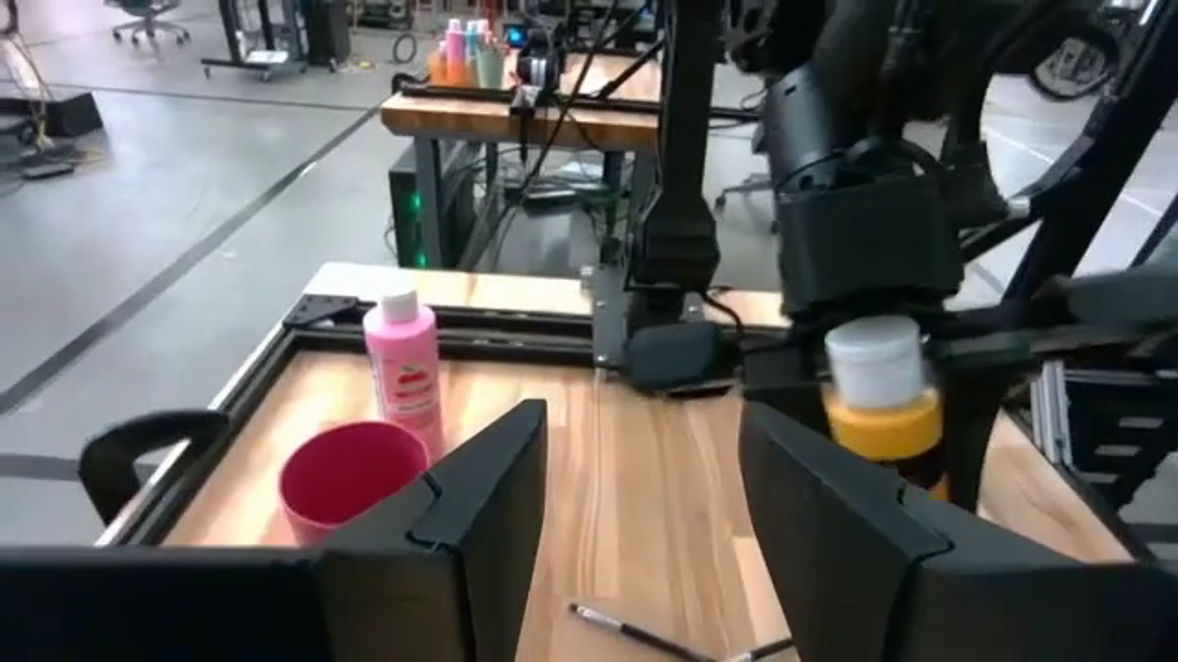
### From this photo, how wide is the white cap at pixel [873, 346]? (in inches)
Roughly 1.1 inches.

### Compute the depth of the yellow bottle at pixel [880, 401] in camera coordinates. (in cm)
Approximately 19.0 centimetres.

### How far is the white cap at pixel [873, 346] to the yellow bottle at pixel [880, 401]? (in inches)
About 0.7 inches apart.

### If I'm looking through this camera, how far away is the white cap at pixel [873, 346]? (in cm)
Its depth is about 18.7 centimetres.

